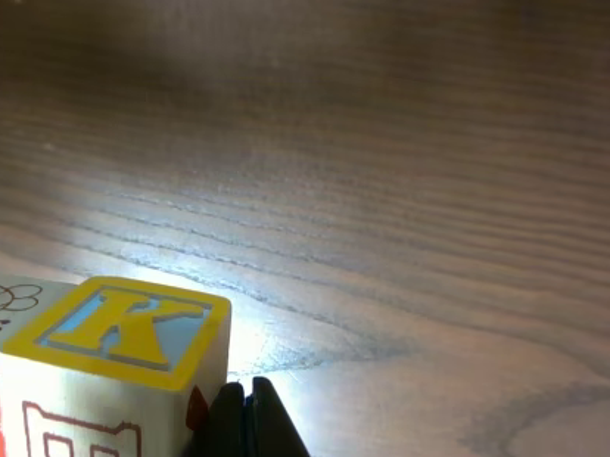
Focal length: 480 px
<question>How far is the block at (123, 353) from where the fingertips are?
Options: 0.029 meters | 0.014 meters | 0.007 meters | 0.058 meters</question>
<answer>0.029 meters</answer>
